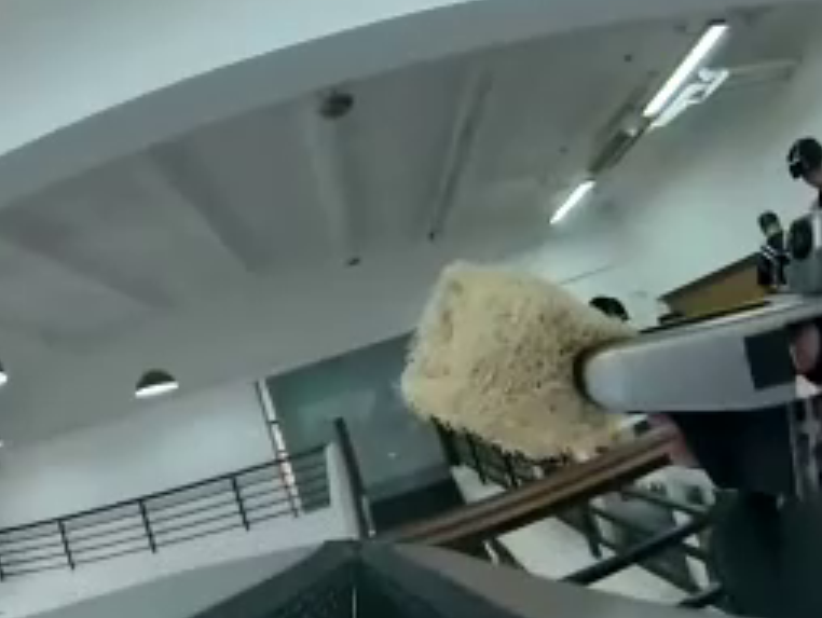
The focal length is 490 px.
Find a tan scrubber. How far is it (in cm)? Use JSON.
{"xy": [503, 338], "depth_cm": 19.1}
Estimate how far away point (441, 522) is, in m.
0.951
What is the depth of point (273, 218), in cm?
501.6
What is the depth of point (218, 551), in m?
5.935
